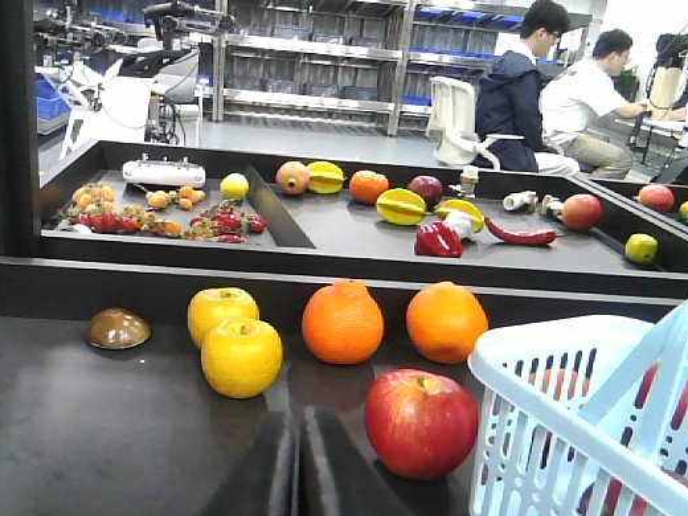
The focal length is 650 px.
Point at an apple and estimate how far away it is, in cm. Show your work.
Location: (421, 416)
Edges: (411, 478), (428, 372)
Size in pixels = sqrt((428 - 411)^2 + (478 - 372)^2) = 107 px
True size ≈ 9.2 cm
Depth = focal length * true size / size in pixels = 650 * 9.2 / 107 = 55.9 cm
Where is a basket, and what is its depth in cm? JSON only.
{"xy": [602, 402], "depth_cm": 39.0}
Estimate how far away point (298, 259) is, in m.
0.912
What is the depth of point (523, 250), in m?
1.278
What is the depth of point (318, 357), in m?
0.761
